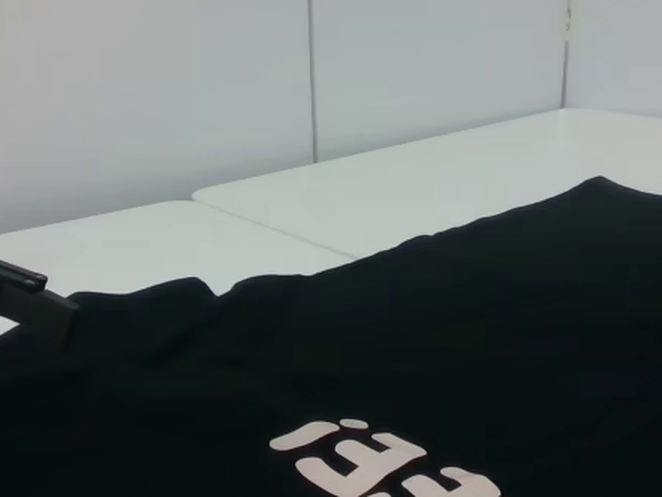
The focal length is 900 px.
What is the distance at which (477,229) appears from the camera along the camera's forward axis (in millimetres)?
719

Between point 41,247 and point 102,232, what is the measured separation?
5.5 centimetres

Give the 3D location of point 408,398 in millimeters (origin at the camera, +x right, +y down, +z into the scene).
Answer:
(39, 75, 456)

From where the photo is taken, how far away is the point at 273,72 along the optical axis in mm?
929

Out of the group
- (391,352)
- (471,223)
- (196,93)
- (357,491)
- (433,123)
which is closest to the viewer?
(357,491)

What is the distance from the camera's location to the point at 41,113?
32.03 inches

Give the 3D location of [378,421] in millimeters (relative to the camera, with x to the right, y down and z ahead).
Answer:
(23, 83, 434)

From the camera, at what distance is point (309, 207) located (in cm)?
80.8

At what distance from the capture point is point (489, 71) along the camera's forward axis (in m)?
1.088

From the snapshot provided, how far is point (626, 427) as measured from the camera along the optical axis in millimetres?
425

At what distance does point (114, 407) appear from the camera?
448 mm

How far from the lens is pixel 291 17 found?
925 mm

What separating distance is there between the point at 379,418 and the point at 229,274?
24.0 centimetres

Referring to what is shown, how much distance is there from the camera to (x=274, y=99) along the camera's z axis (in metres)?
0.939

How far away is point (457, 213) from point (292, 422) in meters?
0.376

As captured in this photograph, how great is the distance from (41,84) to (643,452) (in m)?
0.612

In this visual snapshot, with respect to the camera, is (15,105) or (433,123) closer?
(15,105)

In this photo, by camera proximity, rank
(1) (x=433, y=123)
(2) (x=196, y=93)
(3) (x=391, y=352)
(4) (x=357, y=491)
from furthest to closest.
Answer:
(1) (x=433, y=123)
(2) (x=196, y=93)
(3) (x=391, y=352)
(4) (x=357, y=491)

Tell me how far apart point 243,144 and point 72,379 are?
0.493 metres

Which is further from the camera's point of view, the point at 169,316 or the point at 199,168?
the point at 199,168

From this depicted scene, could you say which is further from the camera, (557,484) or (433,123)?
(433,123)

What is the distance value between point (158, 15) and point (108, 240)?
0.786 ft

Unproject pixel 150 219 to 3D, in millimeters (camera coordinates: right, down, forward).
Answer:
(-158, -26, 792)
